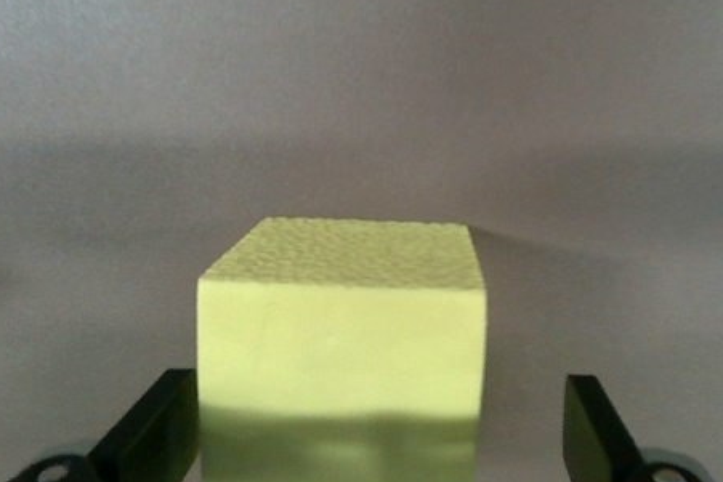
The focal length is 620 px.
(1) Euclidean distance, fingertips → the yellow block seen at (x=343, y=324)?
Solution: 0.049 meters
